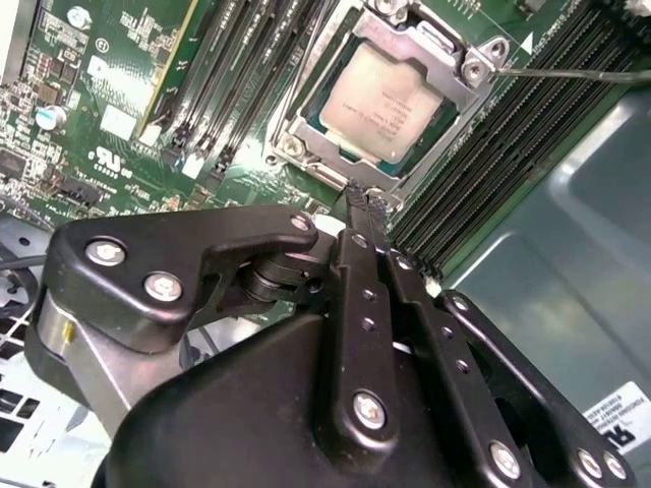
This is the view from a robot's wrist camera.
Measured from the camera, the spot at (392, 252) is 0.131 metres away.
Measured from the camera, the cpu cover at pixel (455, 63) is 0.166 metres away.
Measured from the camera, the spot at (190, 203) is 0.201 metres away.
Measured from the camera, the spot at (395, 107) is 0.172 metres away.
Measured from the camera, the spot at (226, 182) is 0.196 metres away.
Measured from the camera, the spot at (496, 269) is 0.203 metres away.
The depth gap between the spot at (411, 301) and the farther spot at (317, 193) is 0.097 metres.
